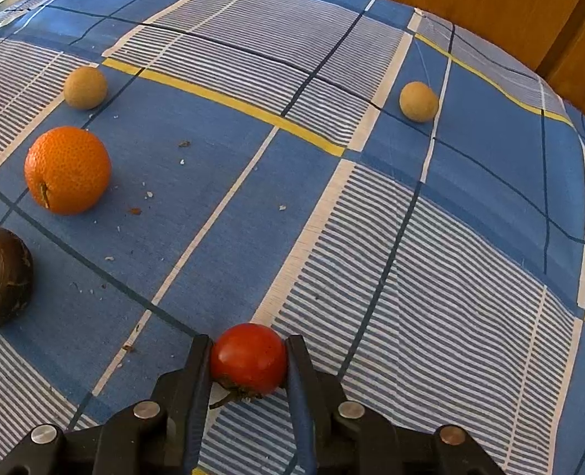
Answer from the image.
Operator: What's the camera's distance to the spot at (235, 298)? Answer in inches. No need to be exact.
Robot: 5 inches
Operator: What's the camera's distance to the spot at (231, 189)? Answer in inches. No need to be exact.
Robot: 6 inches
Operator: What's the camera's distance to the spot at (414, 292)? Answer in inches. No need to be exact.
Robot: 6 inches
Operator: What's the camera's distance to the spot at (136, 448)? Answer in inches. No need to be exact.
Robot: 2 inches
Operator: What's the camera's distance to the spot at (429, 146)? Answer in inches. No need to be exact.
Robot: 7 inches
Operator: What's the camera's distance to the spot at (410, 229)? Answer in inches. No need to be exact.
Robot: 6 inches
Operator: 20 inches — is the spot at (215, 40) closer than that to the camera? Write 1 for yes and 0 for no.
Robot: 1
